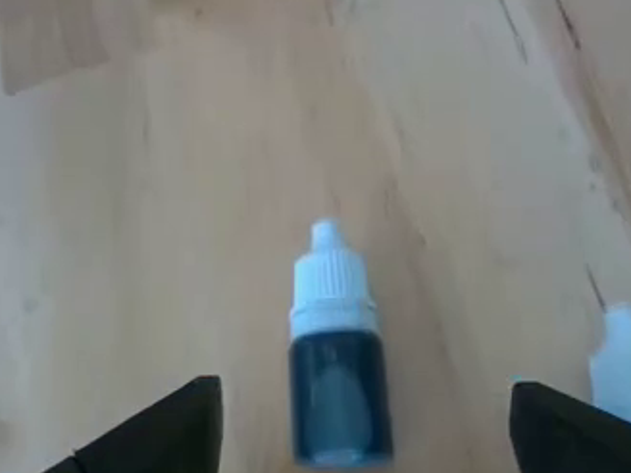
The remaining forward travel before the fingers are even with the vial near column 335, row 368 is 0.5 cm.
